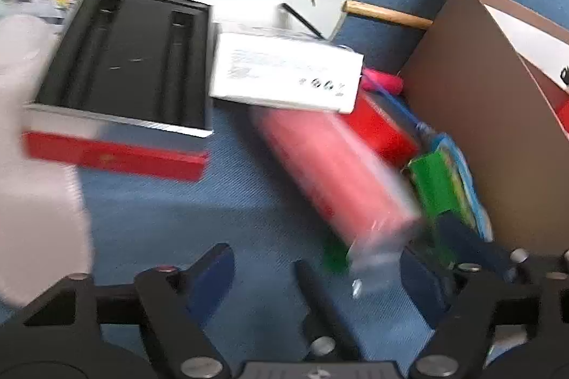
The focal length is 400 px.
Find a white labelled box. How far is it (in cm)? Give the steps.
Pixel: (285, 70)
Endpoints: (214, 62), (358, 81)
Apparent size = sqrt((358 - 214)^2 + (81 - 62)^2) = 145 px
Real size: about 7.9 cm
Depth = focal length * real size / apparent size = 400 * 7.9 / 145 = 21.8 cm
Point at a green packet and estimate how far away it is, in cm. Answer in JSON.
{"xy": [437, 177], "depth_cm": 20.3}
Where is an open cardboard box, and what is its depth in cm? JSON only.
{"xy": [484, 112], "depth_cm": 25.1}
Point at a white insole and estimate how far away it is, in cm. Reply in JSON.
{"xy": [22, 166], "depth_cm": 16.3}
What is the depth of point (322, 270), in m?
0.206
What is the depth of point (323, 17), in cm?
30.3
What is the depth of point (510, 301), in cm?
8.1
